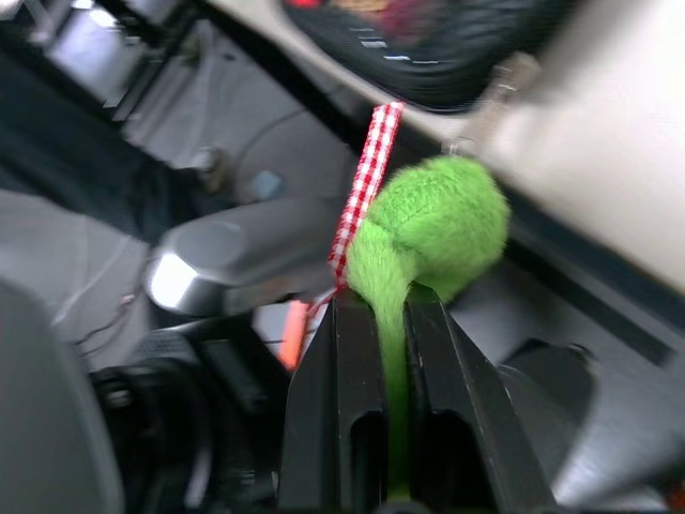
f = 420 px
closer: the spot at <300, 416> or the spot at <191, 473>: The spot at <300, 416>
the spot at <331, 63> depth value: 29.1 centimeters
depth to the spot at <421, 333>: 7.1 centimeters
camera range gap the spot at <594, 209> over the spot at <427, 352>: 14.8 centimeters
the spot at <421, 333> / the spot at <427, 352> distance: 0.4 centimeters
